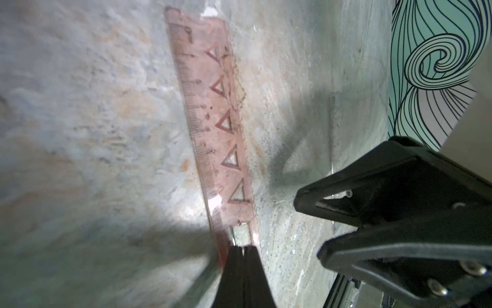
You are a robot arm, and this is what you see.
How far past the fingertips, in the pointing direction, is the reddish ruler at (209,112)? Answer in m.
About 0.023 metres.
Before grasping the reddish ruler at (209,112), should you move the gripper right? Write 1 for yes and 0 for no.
0
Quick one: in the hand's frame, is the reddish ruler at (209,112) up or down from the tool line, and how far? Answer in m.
0.068 metres up.
